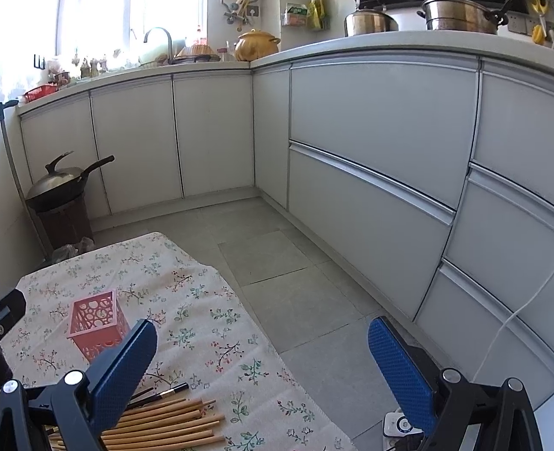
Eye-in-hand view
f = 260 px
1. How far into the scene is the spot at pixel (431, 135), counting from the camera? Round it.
48 centimetres
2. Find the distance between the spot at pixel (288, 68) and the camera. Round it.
91 centimetres
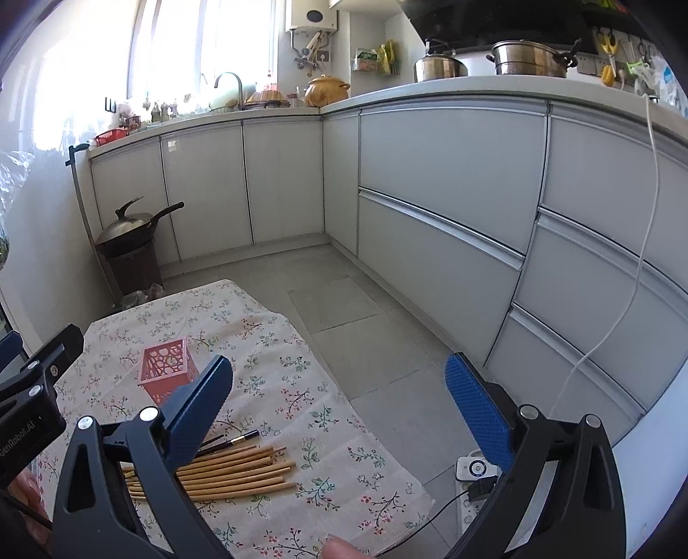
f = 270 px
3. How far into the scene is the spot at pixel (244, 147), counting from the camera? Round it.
108 centimetres
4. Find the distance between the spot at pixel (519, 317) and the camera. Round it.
49 centimetres
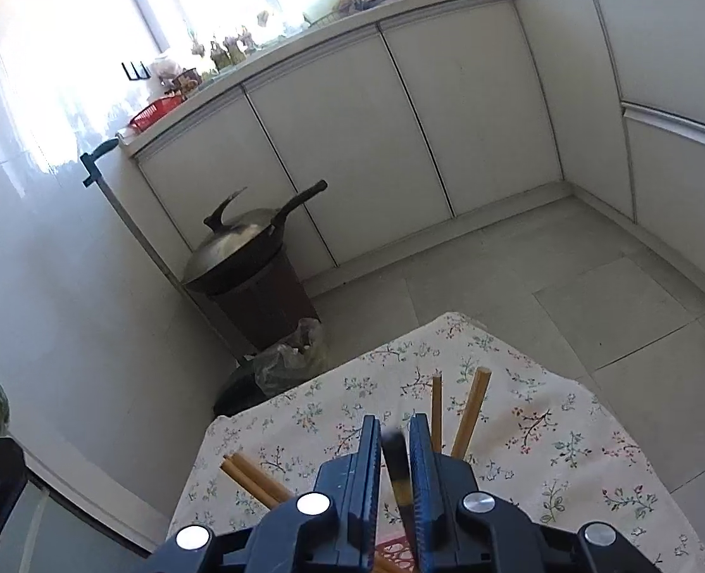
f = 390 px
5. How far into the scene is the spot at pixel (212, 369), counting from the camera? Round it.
107 centimetres
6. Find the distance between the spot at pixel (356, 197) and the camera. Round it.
116 centimetres
